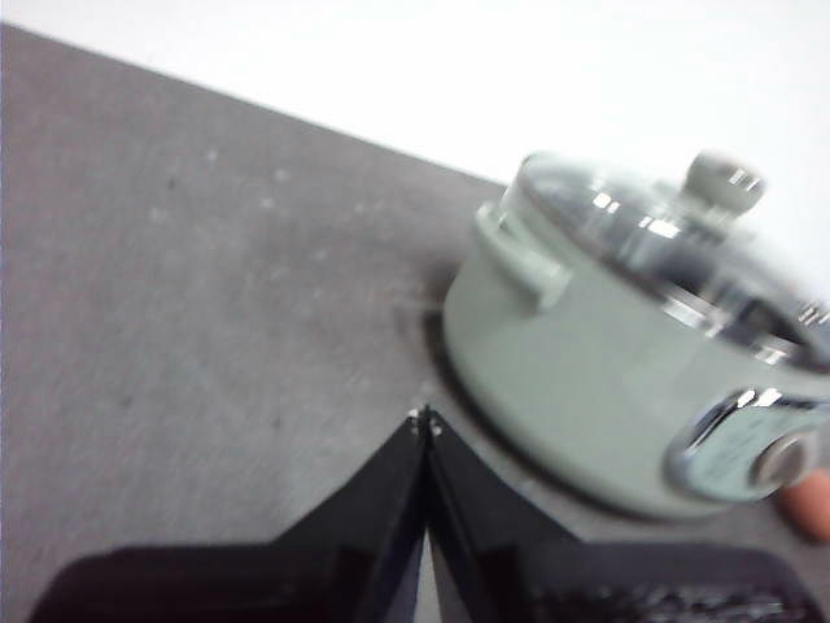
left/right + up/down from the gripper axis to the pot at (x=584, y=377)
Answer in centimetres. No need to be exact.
right 9 cm; down 7 cm
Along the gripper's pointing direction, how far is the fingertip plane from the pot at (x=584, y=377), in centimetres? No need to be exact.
17 cm
